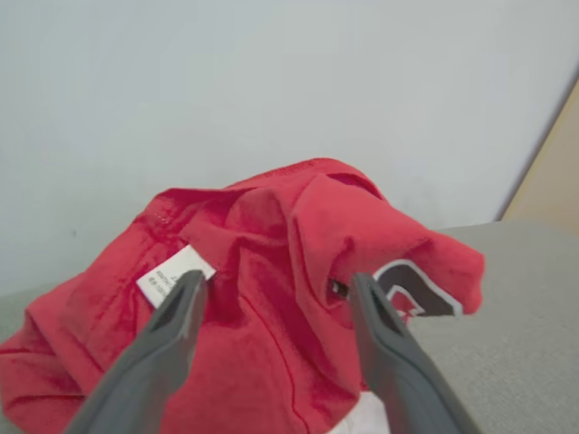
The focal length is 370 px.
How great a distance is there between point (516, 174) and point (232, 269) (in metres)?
1.032

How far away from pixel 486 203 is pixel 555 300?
2.276ft

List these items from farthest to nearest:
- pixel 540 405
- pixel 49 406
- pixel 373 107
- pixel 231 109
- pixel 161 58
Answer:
pixel 373 107
pixel 231 109
pixel 161 58
pixel 540 405
pixel 49 406

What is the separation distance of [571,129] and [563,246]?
426 mm

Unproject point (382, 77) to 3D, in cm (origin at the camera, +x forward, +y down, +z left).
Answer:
(66.4, -23.6, -15.6)

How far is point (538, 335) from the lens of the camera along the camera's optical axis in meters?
0.329

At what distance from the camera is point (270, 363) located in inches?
5.25

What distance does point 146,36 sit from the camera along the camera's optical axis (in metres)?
0.453

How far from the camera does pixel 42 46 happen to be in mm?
404

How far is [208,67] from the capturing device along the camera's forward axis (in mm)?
506

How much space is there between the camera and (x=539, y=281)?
43.4cm

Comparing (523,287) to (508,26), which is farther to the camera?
(508,26)

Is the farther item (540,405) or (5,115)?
(5,115)

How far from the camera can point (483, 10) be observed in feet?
2.339

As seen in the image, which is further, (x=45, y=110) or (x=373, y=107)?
(x=373, y=107)

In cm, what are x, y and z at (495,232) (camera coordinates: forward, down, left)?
(56.8, 2.4, -31.1)

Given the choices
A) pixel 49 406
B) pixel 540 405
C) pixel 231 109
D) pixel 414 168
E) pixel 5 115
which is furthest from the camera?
pixel 414 168

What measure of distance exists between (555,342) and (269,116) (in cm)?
46.0

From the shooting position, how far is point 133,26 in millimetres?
442

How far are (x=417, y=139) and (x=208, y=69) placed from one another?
45.7 cm

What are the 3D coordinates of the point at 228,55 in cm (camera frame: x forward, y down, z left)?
(51.3, -21.1, 8.2)

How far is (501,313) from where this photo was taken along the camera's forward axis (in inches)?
13.86

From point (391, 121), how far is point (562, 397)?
55.5cm
